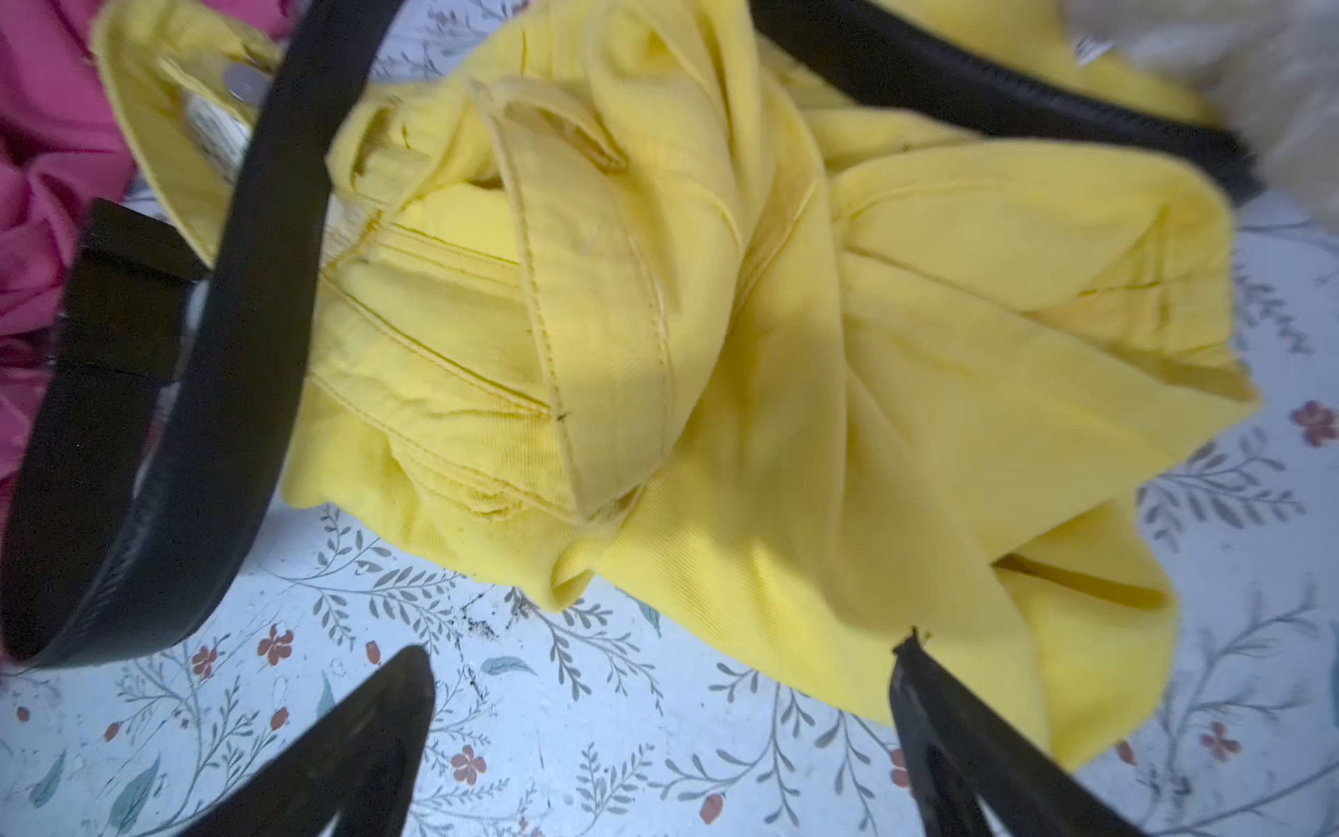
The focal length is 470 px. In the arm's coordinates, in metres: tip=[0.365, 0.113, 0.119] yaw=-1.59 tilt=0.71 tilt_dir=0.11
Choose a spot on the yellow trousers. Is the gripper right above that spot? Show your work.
Yellow trousers: at (653, 326)
Going straight down, the gripper lands at: (689, 616)
Error right in the picture ≈ -0.005 m
Error up in the picture ≈ 0.078 m
Picture right, in the arm's axes = (cos(yaw), sin(yaw)) = (cos(-1.59), sin(-1.59)) = (-0.019, -1.000)
Picture up, in the arm's axes = (-sin(yaw), cos(yaw)) = (1.000, -0.019)
Move = error right × picture right + error up × picture up = -0.005 × (-0.019, -1.000) + 0.078 × (1.000, -0.019) = (0.078, 0.004) m
Goal = tip + move = (0.365, 0.113) + (0.078, 0.004) = (0.443, 0.117) m
Length of the move = √(0.078² + 0.004²) = 0.078 m
Lined up (within 0.02 m)? 0.078 ≥ 0.02, so no
